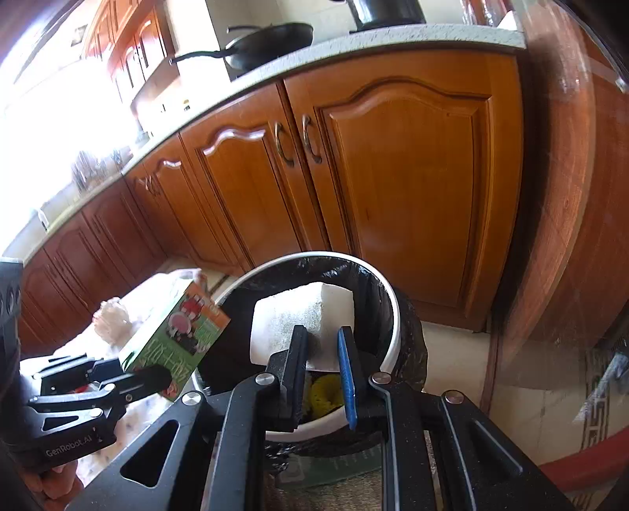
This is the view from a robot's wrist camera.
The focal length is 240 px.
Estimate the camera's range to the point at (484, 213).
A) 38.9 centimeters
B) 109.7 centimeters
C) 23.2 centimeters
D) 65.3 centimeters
A
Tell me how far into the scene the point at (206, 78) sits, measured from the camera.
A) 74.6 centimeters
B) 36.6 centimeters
A
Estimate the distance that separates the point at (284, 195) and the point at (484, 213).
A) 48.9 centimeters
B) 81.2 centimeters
A
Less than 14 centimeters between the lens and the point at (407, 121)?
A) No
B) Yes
A
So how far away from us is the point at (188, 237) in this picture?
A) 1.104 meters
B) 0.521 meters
A
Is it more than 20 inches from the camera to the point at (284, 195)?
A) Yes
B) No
A
